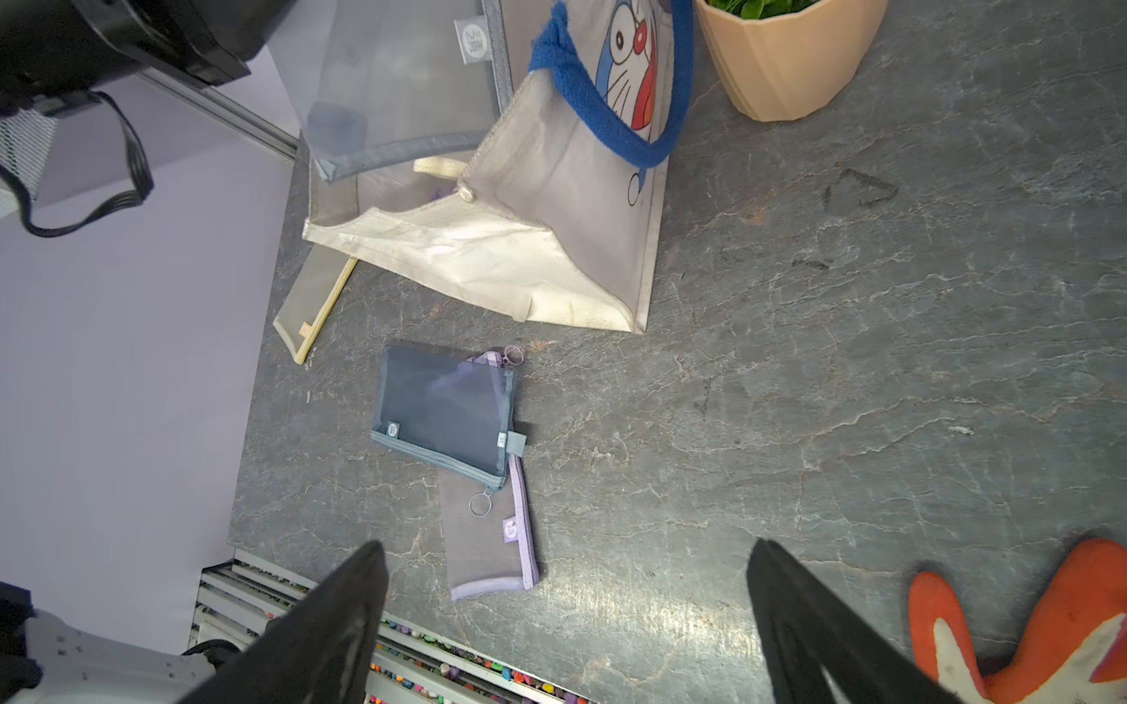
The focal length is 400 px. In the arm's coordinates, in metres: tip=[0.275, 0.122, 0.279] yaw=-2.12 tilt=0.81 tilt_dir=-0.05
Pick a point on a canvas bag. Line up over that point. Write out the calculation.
Canvas bag: at (522, 228)
Going straight down, the gripper lands at: (712, 479)
Gap right in the picture ≈ -0.072 m
Gap up in the picture ≈ 0.140 m
Picture right, in the arm's axes = (cos(yaw), sin(yaw)) = (cos(-2.12), sin(-2.12)) = (-0.522, -0.853)
Picture up, in the arm's axes = (-sin(yaw), cos(yaw)) = (0.853, -0.522)
Move = gap right × picture right + gap up × picture up = -0.072 × (-0.522, -0.853) + 0.140 × (0.853, -0.522) = (0.157, -0.012) m
Target = tip + move = (0.275, 0.122) + (0.157, -0.012) = (0.432, 0.110) m
Length of the move = √(0.157² + (-0.012)²) = 0.157 m
Lined up already (within 0.02 m)? 0.157 ≥ 0.02, so no
